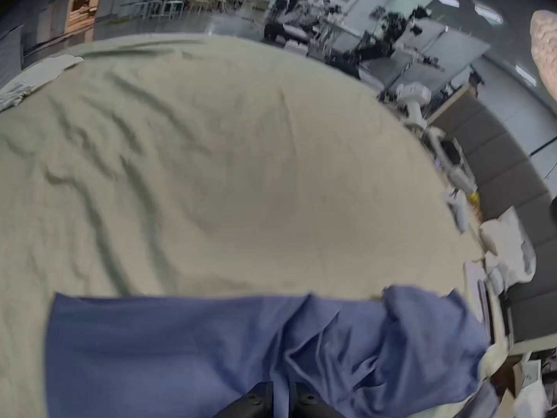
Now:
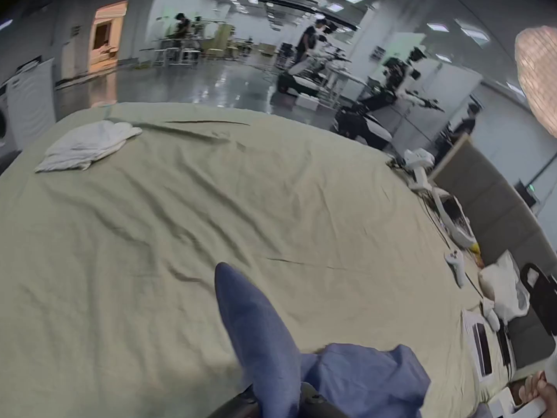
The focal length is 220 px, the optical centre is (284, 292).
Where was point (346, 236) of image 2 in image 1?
[310, 134]
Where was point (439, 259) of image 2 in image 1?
[435, 198]
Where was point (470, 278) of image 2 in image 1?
[471, 227]
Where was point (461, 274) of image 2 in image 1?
[463, 218]
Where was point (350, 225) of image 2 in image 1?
[317, 126]
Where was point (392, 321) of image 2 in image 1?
[376, 251]
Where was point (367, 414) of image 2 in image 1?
hidden
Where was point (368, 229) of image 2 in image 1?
[343, 137]
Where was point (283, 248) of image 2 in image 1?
[203, 134]
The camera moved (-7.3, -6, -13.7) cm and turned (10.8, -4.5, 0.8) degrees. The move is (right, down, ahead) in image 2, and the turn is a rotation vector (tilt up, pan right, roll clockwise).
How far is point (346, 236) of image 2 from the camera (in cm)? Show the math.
Match in image 1: (310, 134)
Lens distortion: too large to triangulate
Depth ≈ 44.2 cm
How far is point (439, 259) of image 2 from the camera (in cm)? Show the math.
Match in image 1: (435, 198)
Lens distortion: too large to triangulate
Depth ≈ 56.2 cm
